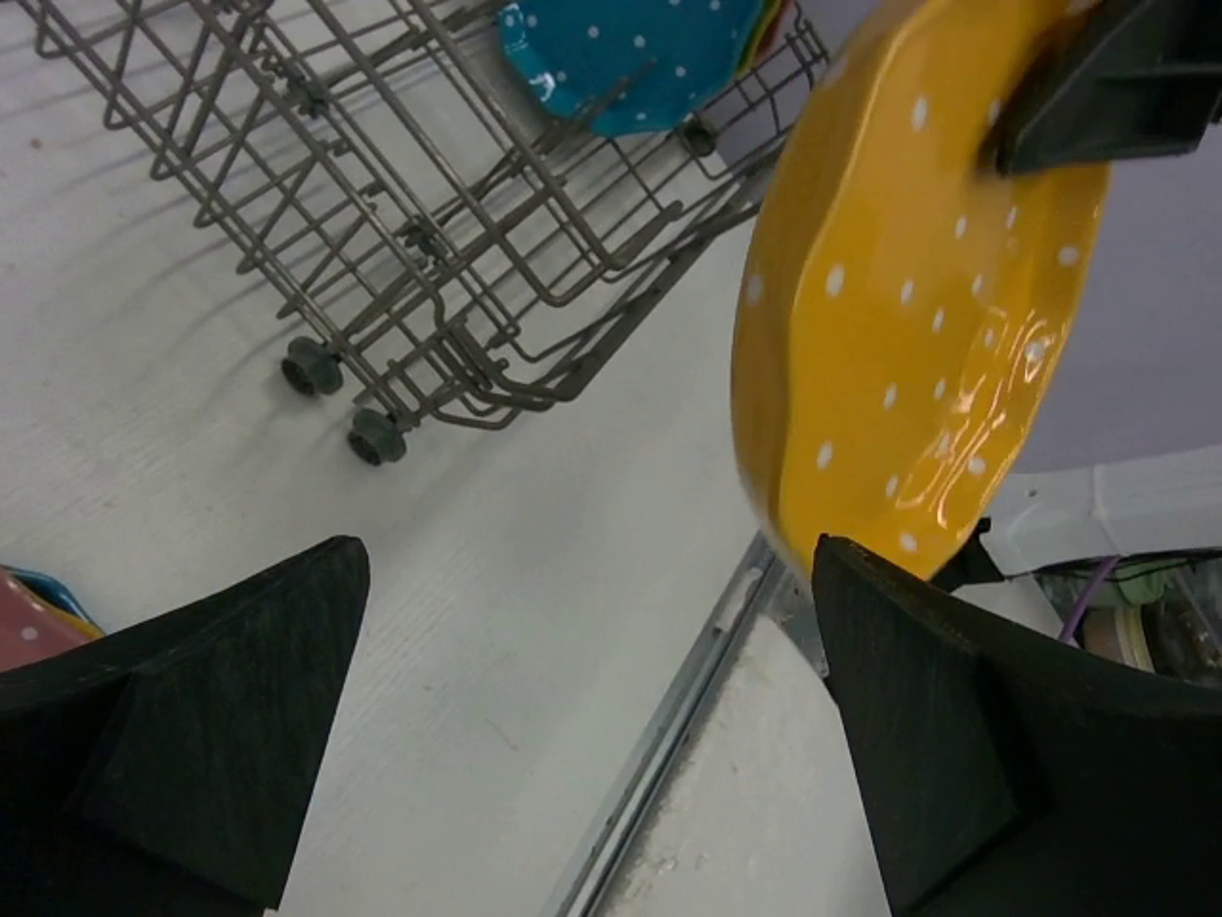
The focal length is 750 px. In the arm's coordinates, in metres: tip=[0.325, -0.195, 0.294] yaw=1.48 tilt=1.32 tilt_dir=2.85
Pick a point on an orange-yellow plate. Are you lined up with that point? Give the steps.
Orange-yellow plate: pixel (913, 277)
Going straight down, the gripper lands at: (234, 670)
Gap right in the picture ≈ 0.084 m
Gap up in the picture ≈ 0.082 m
Picture right, in the arm's axes = (cos(yaw), sin(yaw)) = (cos(1.48), sin(1.48)) = (0.091, 0.996)
Picture up, in the arm's axes = (-sin(yaw), cos(yaw)) = (-0.996, 0.091)
Move = gap right × picture right + gap up × picture up = 0.084 × (0.091, 0.996) + 0.082 × (-0.996, 0.091) = (-0.074, 0.091) m
Goal = tip + move = (0.325, -0.195) + (-0.074, 0.091) = (0.251, -0.104) m
Length of the move = √((-0.074)² + 0.091²) = 0.117 m
Lined up (within 0.02 m)? 0.117 ≥ 0.02, so no
